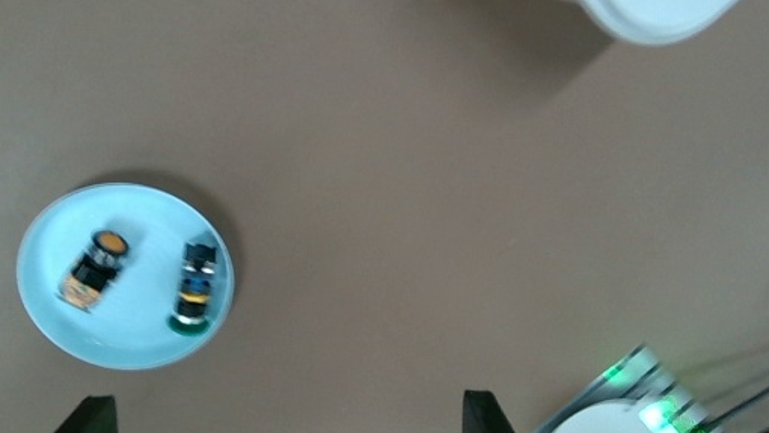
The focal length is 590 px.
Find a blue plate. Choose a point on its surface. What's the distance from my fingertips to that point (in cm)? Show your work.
Where the fingertips would meet: pixel (293, 404), depth ≈ 16.4 cm
Blue plate: pixel (125, 334), depth ≈ 56.1 cm
Forward = object depth - fingertip depth = 56.1 - 16.4 = 39.7 cm
Right of the fingertips ≈ -18.7 cm
Down from the fingertips ≈ 8.3 cm
Total distance = √(forward² + right² + down²) = √(39.7² + (-18.7)² + 8.3²) = 44.7 cm
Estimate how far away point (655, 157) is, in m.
0.573
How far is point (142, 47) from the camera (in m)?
0.480
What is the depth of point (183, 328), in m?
0.535
